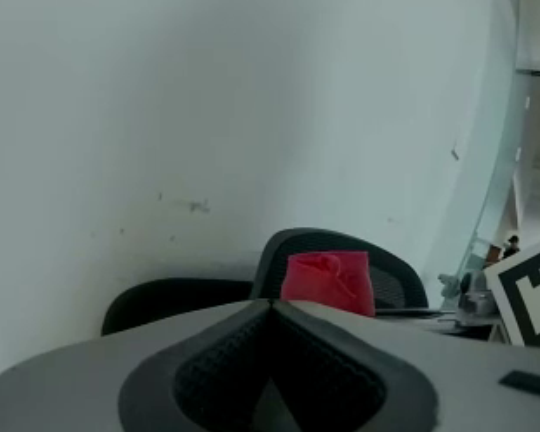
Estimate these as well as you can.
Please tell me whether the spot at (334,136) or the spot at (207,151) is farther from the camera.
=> The spot at (334,136).
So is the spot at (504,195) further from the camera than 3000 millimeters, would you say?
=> No.
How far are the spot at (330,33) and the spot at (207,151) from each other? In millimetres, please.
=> Around 268 millimeters.
